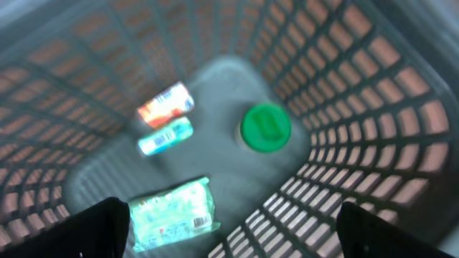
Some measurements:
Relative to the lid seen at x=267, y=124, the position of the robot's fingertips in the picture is lower.
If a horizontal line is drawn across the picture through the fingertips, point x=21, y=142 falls above it.
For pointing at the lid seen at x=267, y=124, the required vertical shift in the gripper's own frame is down.
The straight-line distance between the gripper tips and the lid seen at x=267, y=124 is 22.4 cm.
